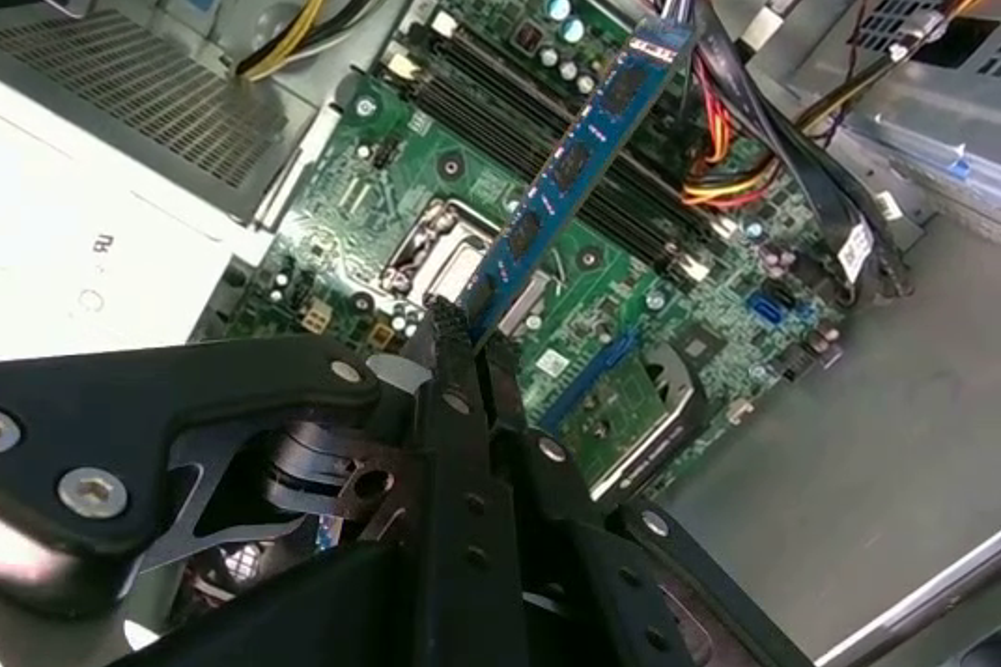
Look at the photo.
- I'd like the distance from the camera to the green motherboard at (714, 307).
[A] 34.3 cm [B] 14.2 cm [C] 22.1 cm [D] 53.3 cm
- A
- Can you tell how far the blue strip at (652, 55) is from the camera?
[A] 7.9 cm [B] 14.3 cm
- B
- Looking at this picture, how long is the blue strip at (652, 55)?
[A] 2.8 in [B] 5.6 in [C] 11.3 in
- A
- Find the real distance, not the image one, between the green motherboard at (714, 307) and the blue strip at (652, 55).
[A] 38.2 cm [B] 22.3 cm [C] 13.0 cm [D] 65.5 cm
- B
